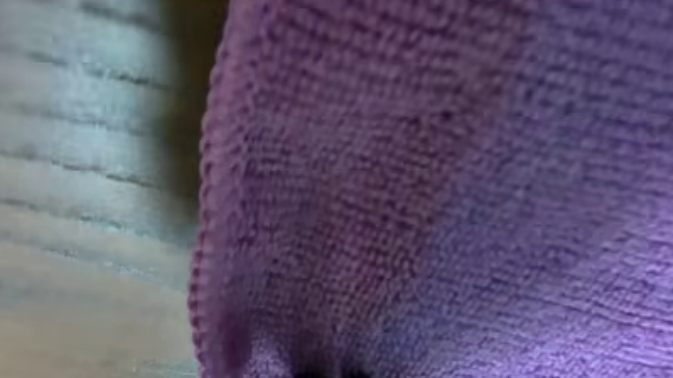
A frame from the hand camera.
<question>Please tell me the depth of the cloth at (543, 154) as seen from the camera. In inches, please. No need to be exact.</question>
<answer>It's about 3 in away.</answer>
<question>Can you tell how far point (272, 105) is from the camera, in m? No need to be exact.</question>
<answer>Estimated at 0.06 m.</answer>
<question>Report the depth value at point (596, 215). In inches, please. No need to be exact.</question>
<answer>I'd say 3 in.</answer>
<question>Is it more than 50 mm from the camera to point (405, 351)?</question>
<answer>yes</answer>
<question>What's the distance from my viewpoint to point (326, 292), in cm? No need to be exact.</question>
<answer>Estimated at 8 cm.</answer>
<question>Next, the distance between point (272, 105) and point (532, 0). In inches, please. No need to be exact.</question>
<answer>Looks like 1 in.</answer>
